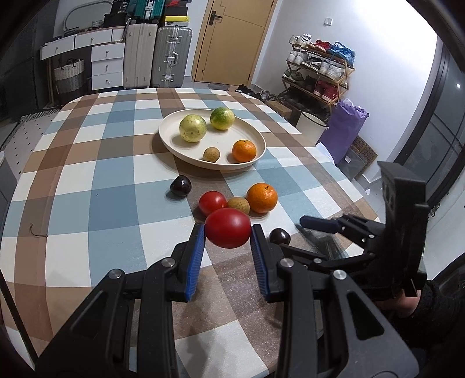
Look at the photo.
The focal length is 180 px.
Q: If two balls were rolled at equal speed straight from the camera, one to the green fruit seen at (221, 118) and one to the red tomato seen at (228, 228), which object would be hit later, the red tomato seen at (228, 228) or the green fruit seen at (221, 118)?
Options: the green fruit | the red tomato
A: the green fruit
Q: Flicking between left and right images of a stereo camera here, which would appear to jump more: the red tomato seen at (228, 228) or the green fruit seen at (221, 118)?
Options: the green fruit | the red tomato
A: the red tomato
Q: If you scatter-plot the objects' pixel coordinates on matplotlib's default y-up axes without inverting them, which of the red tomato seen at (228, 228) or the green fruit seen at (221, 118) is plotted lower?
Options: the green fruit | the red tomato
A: the green fruit
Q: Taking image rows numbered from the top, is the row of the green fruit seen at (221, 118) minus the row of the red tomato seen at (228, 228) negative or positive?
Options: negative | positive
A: negative
